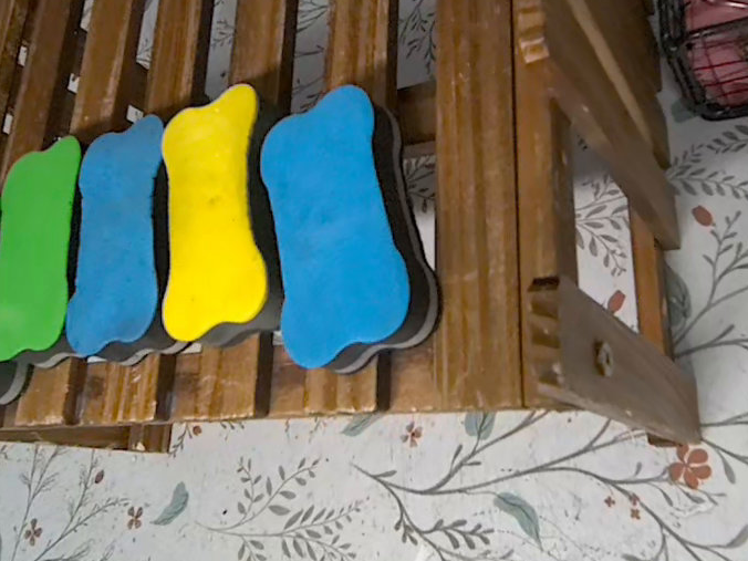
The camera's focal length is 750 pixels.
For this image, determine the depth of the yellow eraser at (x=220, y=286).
21.4cm
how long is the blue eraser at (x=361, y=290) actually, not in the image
7.3cm
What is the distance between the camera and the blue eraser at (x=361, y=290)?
19.2cm
